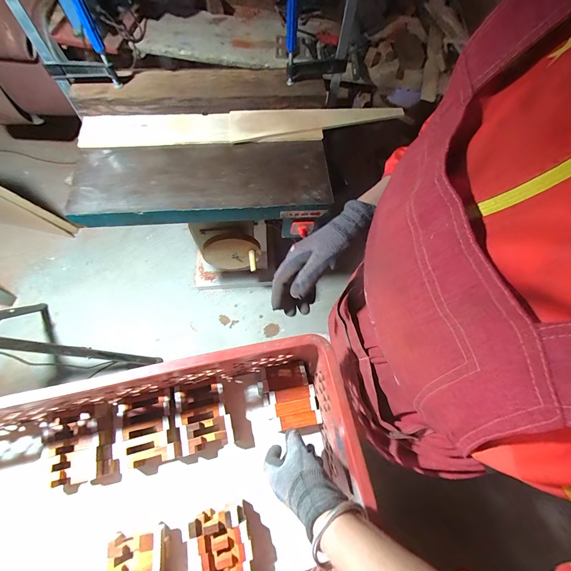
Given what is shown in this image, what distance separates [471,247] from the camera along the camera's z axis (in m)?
0.168

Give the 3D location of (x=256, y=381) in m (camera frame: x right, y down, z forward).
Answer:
(-0.054, 0.179, 0.536)

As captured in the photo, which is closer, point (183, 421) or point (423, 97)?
point (183, 421)

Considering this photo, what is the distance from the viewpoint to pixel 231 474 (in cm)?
47.7

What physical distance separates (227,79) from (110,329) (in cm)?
113.2

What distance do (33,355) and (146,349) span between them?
44.2cm

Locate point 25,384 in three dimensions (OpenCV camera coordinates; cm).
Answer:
(-109.8, 41.9, 121.9)

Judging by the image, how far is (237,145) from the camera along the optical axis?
76.3 centimetres

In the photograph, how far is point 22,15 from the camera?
1.929 feet

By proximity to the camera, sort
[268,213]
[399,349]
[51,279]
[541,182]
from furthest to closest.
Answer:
[51,279], [268,213], [399,349], [541,182]

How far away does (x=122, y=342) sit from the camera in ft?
4.205

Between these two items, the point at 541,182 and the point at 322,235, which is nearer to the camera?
the point at 541,182

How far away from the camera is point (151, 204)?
0.680m

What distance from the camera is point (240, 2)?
4.566 ft

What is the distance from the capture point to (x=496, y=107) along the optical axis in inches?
7.91

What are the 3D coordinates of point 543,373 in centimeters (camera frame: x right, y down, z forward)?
(12.8, 4.3, 14.3)

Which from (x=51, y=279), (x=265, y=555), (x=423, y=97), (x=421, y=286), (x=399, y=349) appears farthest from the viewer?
(x=51, y=279)

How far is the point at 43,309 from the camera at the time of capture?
1317 mm

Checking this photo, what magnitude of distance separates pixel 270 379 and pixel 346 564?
0.268 meters

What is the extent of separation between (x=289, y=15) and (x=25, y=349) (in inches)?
44.69

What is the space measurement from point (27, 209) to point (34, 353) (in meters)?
0.712

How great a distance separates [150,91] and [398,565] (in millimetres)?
1013

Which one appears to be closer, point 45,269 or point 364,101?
point 364,101
